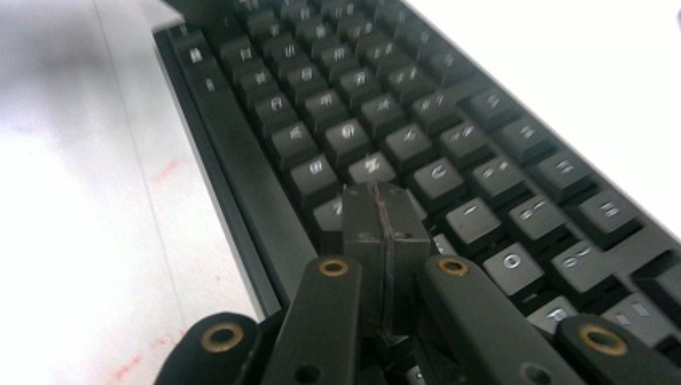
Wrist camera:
**Which way should the camera turn, left or right, for the key seen at (474, 225) to still be visible after whatever is at the centre of the current view has left the frame?**
right

**Nudging the key seen at (474, 225) so it sits further from the image's vertical centre line means moving it which way, left or right?**
right

